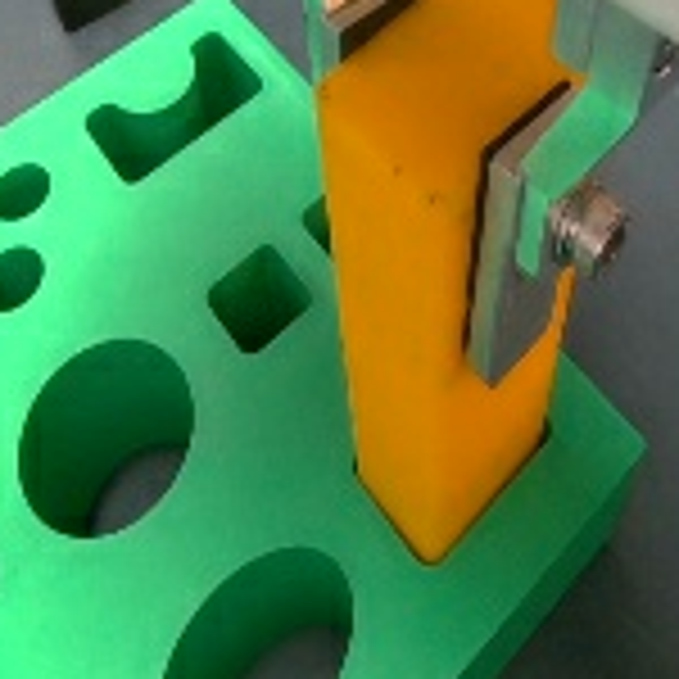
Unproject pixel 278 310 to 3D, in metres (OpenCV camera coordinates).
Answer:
(-0.022, -0.008, 0.263)

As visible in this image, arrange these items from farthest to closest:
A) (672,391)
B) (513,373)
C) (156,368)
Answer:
(672,391)
(156,368)
(513,373)

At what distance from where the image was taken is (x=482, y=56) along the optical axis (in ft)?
0.423

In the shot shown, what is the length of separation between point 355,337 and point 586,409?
0.283ft

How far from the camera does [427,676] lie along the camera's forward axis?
0.580 ft

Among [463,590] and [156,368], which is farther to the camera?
[156,368]

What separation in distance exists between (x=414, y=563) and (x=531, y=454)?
42 mm

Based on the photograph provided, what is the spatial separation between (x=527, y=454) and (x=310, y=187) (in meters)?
0.108

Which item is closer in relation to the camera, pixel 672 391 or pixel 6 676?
pixel 6 676

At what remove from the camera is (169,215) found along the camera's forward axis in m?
0.257

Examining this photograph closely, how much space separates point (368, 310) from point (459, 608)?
73mm

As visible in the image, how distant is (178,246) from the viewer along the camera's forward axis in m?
0.250

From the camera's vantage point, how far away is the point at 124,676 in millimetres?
184

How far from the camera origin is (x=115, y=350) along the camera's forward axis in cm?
23.7

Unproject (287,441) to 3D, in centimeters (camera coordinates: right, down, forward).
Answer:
(-1.5, 2.3, 21.2)

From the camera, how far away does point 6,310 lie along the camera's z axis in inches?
10.43

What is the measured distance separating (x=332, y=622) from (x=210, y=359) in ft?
0.244

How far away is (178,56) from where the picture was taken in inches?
11.66

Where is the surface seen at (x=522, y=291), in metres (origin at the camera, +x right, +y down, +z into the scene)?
(0.033, -0.006, 0.127)

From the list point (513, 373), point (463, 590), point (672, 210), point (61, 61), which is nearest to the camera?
point (513, 373)

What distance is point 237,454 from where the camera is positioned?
0.211 metres

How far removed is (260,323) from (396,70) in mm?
145

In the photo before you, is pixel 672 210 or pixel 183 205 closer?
pixel 183 205
